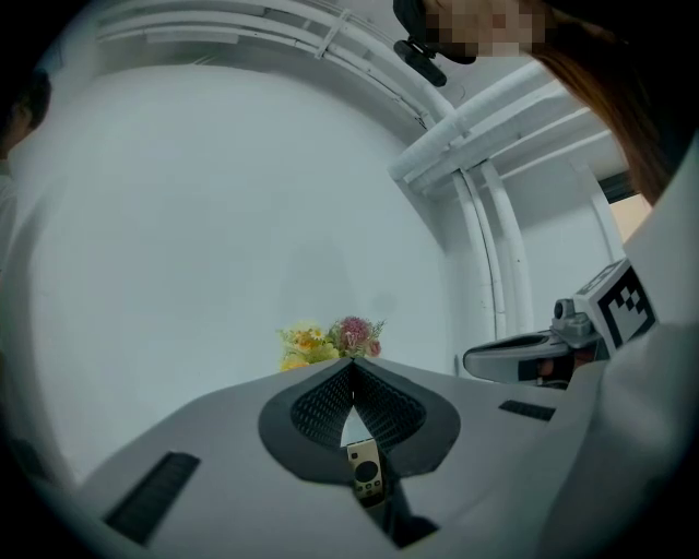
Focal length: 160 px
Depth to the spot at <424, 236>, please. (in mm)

~967 mm

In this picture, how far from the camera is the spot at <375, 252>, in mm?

~712 mm

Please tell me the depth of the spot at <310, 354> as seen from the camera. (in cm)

~29.1 cm

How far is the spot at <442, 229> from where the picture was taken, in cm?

~112.7 cm

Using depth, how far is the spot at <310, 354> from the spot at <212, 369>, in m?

~0.306 m

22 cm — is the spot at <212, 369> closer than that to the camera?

no

